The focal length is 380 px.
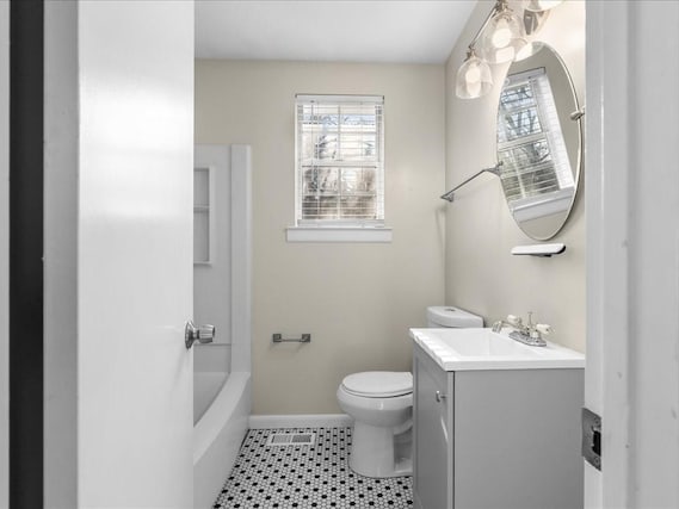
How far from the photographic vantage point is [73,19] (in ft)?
1.45

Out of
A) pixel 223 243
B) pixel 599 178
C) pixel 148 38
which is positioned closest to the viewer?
pixel 599 178

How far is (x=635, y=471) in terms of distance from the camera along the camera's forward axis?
364mm

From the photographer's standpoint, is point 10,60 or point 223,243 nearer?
point 10,60

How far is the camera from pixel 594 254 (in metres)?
0.42

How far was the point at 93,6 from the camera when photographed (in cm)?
49

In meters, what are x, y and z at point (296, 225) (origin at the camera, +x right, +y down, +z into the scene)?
(-0.29, -0.19, 2.53)

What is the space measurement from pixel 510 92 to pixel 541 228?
62 centimetres

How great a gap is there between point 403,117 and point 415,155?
10.6 inches

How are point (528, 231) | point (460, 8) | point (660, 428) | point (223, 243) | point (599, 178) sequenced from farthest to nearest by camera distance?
point (223, 243) → point (460, 8) → point (528, 231) → point (599, 178) → point (660, 428)

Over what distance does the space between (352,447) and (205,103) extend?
231 cm

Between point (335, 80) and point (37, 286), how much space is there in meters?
2.43

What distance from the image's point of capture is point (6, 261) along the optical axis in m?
0.41

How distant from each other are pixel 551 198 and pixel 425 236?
3.98 ft

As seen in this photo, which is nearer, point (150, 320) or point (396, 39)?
point (150, 320)

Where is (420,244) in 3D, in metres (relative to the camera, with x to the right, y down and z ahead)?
(0.55, -0.06, 2.53)

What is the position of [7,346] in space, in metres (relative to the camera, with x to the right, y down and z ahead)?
(-0.35, 0.10, 0.41)

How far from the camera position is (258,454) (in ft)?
7.05

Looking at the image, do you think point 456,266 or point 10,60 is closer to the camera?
point 10,60

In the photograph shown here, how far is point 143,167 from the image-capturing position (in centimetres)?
67

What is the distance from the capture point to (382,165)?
255 cm

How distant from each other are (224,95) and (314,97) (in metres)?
0.60

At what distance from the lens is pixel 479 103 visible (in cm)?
196
